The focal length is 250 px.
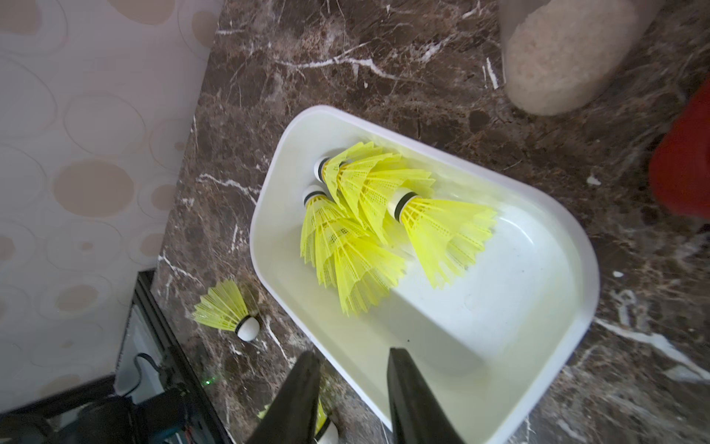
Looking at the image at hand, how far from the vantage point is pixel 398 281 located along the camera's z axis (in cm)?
23.0

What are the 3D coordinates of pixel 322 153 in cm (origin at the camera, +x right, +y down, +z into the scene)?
(-3.3, -6.6, 26.1)

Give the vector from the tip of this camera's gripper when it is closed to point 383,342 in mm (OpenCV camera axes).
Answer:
(27, 53, 131)

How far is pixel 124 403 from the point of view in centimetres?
36.4

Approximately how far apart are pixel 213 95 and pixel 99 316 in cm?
53.2

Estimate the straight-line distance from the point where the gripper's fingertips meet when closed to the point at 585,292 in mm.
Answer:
109

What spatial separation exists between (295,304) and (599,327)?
22.0 cm

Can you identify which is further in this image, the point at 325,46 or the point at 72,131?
the point at 72,131

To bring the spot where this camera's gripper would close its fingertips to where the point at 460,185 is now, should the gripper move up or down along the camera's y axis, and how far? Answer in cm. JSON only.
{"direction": "up", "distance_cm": 7.3}

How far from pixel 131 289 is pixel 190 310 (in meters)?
0.266

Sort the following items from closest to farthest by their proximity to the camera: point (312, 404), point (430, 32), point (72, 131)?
point (312, 404), point (430, 32), point (72, 131)

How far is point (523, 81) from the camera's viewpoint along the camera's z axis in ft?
0.509

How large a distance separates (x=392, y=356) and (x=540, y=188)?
16.4cm

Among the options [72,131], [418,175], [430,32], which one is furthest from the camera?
[72,131]

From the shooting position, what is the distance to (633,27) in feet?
0.426

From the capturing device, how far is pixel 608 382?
0.511ft

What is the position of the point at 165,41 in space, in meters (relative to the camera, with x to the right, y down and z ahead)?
(-0.342, -0.301, 0.448)

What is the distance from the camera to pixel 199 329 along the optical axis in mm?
422

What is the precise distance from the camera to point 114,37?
402mm

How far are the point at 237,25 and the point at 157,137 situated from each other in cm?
26.7

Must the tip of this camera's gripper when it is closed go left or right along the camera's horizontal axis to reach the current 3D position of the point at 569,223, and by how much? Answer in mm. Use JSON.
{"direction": "right", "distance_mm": 103}

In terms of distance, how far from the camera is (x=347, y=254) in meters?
0.200

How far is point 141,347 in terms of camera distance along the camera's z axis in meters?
0.538

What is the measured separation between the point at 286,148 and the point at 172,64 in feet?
1.369

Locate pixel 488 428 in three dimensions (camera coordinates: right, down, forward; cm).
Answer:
(7.3, 10.6, 13.5)

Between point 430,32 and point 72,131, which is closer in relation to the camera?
point 430,32

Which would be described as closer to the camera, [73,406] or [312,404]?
[312,404]
